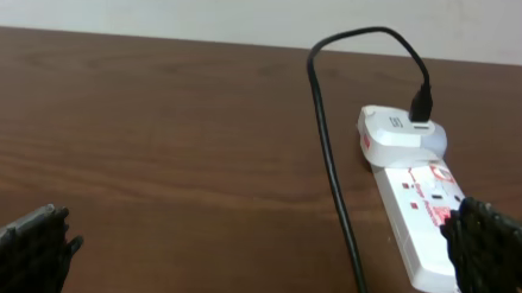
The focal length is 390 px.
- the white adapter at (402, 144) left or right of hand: Right
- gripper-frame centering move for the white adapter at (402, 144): Right: 12.9 cm / down: 10.0 cm
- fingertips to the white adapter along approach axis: 21.3 cm
